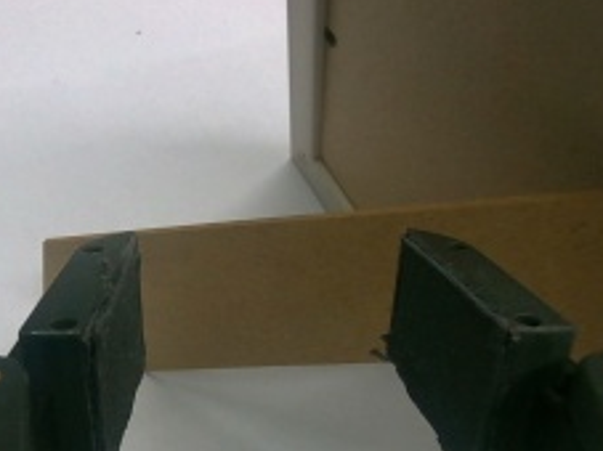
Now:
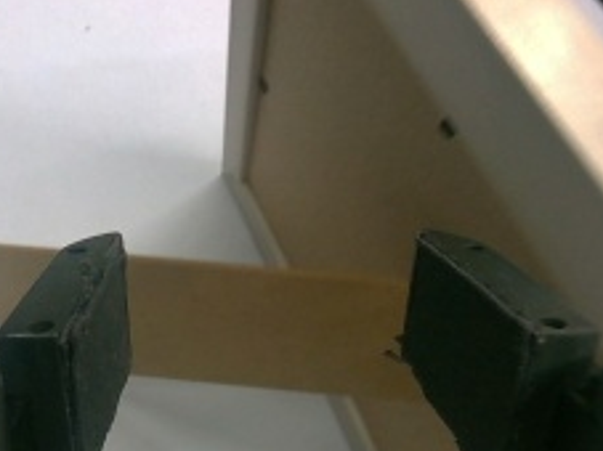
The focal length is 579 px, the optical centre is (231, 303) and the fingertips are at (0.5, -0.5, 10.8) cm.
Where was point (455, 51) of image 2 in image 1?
out of view
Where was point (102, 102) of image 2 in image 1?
[160, 100]
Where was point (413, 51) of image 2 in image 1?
out of view
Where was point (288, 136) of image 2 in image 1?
[366, 87]
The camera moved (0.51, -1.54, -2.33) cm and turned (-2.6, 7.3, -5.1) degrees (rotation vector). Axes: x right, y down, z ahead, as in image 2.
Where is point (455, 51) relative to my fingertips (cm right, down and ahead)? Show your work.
Match in image 1: out of view, so can't triangulate
Depth by eye ≈ 11.4 cm
Right of the camera = (x - centre x) * depth / focal length = (455 - 231) * 11.4 / 579 = 4.4 cm
Down from the camera = (y - centre y) * depth / focal length = (51 - 303) * 11.4 / 579 = -5.0 cm
From the fingertips = (right, down, depth) - fingertips = (4.4, -5.0, 11.4) - (0.5, -0.5, 10.8) = (3.9, -4.5, 0.6) cm
Between the fingers? no
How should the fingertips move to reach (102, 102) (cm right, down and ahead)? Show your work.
Match in image 1: (160, 100)
Lens distortion: small
Corrected for the turn = (160, 100) rotated by (2.6, -7.3, 5.1) degrees = (102, 56)
Parallax in y = 56 - 102 = -46 px
Pixels from centre = 56 - 303 = -247 px
Depth = (focal length * move down - pixels from centre * move ahead) / parallax = (579 * (-1.54) - (-247) * (-2.33)) / (-46) = (-891.66 - 575.51) / (-46) = -1467.17 / (-46) = 31.9 cm
Right of the camera = (x - centre x) * depth / focal length = (102 - 231) * 31.9 / 579 = -7.1 cm
Down from the camera = (y - centre y) * depth / focal length = (102 - 303) * 31.9 / 579 = -11.1 cm
From the fingertips = (right, down, depth) - fingertips = (-7.1, -11.1, 31.9) - (0.5, -0.5, 10.8) = (-7.6, -10.6, 21.1) cm
Between the fingers? no
